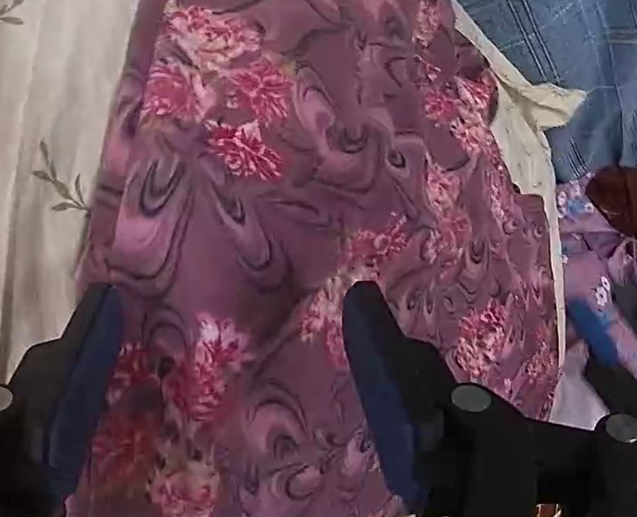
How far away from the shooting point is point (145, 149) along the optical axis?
0.14 m

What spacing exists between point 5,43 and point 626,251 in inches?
33.91

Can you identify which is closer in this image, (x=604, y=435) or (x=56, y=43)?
(x=604, y=435)

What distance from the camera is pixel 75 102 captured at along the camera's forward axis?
13.4 centimetres

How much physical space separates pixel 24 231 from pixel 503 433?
11.6cm

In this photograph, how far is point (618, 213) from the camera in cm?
79.9

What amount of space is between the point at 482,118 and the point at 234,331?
0.25 metres

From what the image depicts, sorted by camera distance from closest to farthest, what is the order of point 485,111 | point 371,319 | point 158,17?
point 371,319 → point 158,17 → point 485,111

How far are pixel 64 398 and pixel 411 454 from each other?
0.184 ft

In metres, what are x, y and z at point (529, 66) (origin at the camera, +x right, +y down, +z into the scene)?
(0.251, -0.210, 0.570)

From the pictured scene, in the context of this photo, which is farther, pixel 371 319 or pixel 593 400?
pixel 593 400

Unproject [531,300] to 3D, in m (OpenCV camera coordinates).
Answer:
(0.169, 0.039, 0.409)

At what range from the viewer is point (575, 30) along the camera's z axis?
1.758 ft

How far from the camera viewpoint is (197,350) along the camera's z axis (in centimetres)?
15.0

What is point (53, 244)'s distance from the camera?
12.8 cm

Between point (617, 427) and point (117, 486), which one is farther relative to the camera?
point (117, 486)

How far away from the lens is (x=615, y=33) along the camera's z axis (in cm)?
54.3

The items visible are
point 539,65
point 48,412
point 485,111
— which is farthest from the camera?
point 539,65

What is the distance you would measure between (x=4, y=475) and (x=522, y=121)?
2.005 ft

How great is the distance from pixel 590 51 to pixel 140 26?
0.59m

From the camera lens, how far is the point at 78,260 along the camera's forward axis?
0.439 feet

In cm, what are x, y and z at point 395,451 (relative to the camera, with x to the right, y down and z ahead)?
(1.4, 3.3, 8.9)

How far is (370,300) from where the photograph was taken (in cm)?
11.4
